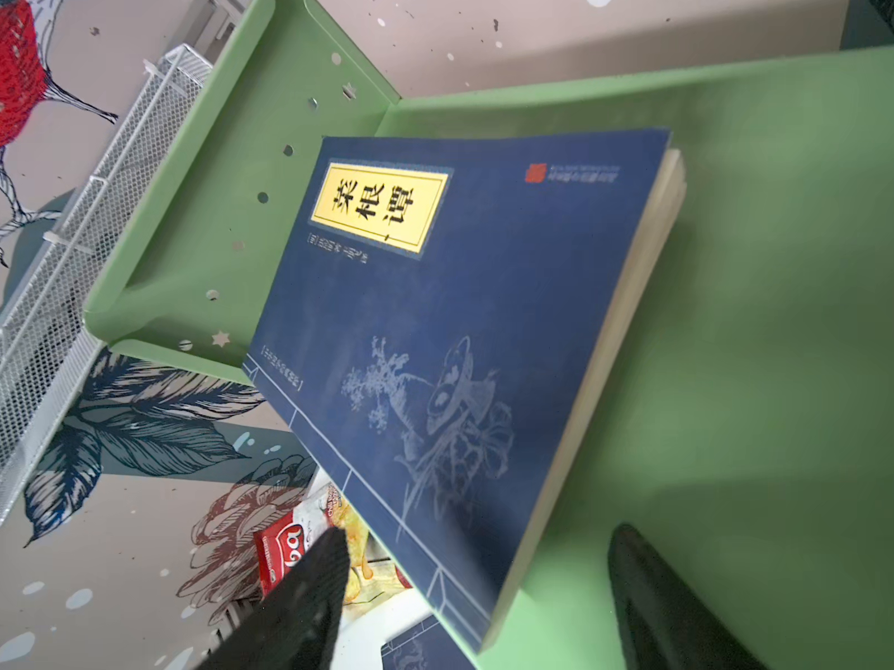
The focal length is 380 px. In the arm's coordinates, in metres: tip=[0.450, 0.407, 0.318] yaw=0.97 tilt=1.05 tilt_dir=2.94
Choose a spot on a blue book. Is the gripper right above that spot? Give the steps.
Blue book: pixel (468, 261)
Spot straight below the gripper: (490, 545)
Error right in the picture: about -0.002 m
Error up in the picture: about 0.080 m
Picture right, in the arm's axes = (cos(yaw), sin(yaw)) = (cos(0.97), sin(0.97)) = (0.565, 0.825)
Picture up, in the arm's axes = (-sin(yaw), cos(yaw)) = (-0.825, 0.565)
Move = error right * picture right + error up * picture up = -0.002 * (0.565, 0.825) + 0.080 * (-0.825, 0.565) = (-0.067, 0.044) m
Goal = tip + move = (0.450, 0.407) + (-0.067, 0.044) = (0.383, 0.451) m
Length of the move = sqrt((-0.067)^2 + 0.044^2) = 0.080 m
Lined up (within 0.02 m)? 0.080 >= 0.02, so no
